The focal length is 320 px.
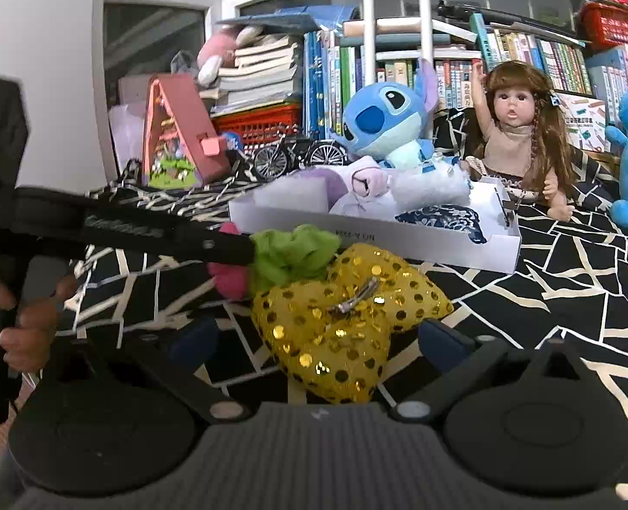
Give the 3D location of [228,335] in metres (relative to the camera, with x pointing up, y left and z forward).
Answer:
(-0.054, 0.057, 0.207)

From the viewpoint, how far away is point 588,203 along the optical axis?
360 millimetres

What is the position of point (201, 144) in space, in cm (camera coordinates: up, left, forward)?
(22.8, 23.4, 61.0)

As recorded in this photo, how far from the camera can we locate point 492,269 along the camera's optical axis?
0.248 meters

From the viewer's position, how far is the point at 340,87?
0.576 m

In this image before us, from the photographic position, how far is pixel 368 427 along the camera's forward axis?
56 mm

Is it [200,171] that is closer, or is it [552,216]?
[552,216]

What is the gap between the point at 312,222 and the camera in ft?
1.019

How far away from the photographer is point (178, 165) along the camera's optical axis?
0.612m

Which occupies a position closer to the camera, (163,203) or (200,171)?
(163,203)

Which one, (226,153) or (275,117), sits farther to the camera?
(226,153)

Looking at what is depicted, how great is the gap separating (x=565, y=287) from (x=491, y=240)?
0.275 ft

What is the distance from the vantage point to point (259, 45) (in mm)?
607

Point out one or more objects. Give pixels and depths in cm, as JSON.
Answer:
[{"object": "tray", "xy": [410, 242], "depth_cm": 27.3}, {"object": "pink bow", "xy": [232, 278], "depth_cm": 20.6}, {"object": "yellow sequined bow", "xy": [346, 319], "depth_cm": 16.7}]

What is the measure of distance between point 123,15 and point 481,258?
929mm

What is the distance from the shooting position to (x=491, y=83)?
371 millimetres

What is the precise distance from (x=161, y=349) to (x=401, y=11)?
0.892m

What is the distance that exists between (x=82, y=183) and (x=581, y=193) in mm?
968
